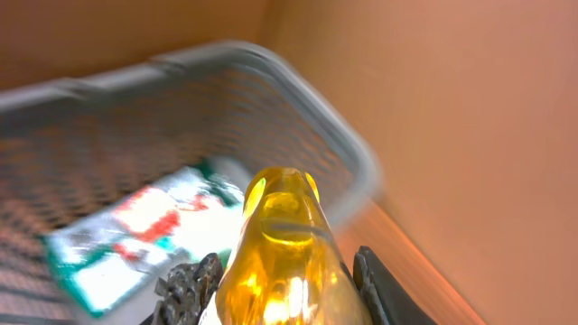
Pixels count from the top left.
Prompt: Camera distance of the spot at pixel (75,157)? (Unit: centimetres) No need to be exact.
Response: approximately 36 centimetres

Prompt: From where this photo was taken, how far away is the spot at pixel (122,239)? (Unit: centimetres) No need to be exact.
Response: approximately 45 centimetres

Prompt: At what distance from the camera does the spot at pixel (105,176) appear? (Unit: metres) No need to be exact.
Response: approximately 0.42 metres

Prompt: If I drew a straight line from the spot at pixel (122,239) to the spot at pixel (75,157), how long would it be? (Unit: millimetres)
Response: approximately 155 millimetres

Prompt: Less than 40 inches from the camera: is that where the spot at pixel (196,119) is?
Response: yes

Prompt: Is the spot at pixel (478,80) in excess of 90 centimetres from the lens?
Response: no

